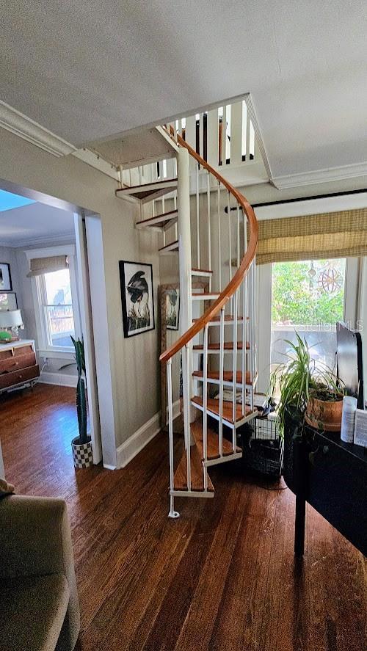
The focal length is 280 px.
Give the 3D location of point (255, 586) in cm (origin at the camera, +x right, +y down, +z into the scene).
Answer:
(36, 132, 141)

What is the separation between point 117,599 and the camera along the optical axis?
1373 millimetres

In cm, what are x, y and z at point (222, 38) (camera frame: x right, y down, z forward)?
(14, -105, 102)

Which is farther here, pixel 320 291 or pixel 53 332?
pixel 53 332

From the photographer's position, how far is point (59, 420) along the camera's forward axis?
135 inches

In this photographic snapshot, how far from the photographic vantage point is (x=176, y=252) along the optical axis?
2.62 metres

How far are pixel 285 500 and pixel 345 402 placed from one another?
4.08 ft

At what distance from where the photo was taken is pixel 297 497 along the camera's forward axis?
154cm

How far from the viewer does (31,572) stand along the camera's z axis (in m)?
1.08

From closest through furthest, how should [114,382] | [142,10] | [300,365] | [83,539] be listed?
[142,10] < [300,365] < [83,539] < [114,382]

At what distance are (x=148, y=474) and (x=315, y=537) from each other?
4.20 feet

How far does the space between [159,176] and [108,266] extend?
1497 mm

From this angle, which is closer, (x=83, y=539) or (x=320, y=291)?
(x=83, y=539)

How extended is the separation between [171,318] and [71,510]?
1.94 m

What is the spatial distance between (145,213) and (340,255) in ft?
6.03

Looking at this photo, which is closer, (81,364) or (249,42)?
(249,42)

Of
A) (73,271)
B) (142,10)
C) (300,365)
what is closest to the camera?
(142,10)

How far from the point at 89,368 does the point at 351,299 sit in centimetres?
234

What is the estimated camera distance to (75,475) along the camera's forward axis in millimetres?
2361

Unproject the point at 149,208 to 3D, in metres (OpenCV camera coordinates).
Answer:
(-0.35, -1.21, 2.86)

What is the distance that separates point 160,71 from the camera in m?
1.16

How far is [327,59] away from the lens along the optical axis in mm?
1155

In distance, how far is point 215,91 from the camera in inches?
51.8
